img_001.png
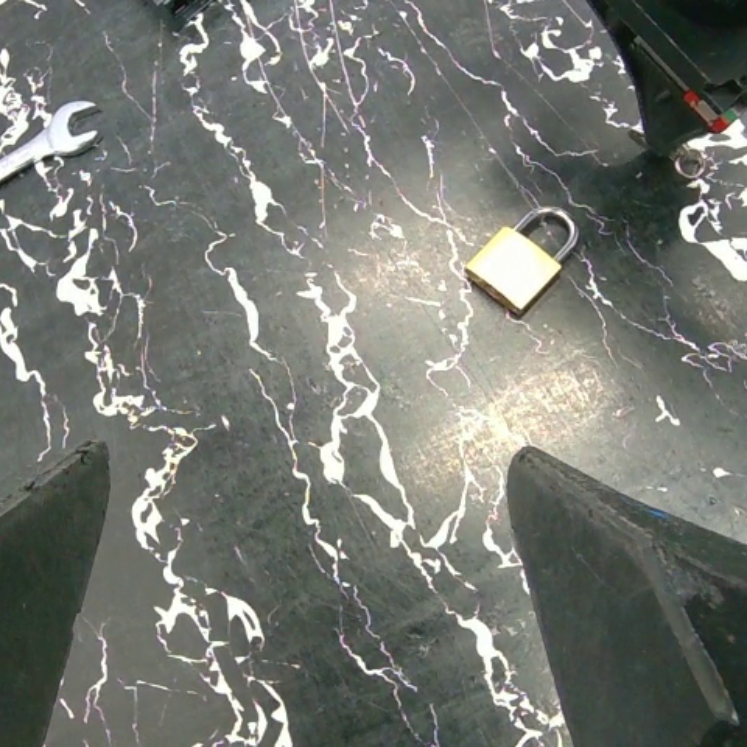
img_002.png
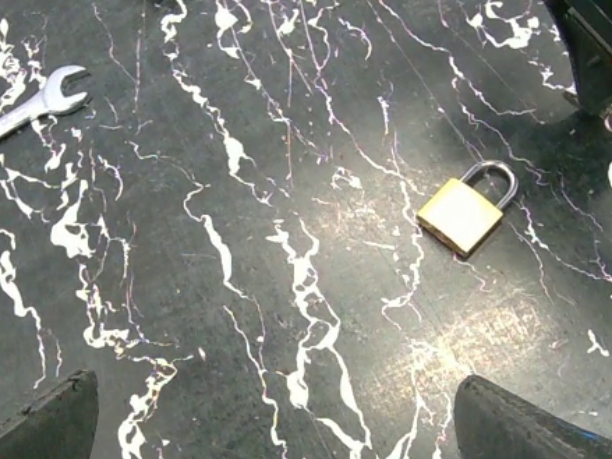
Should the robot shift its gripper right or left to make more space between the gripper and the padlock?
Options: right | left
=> left
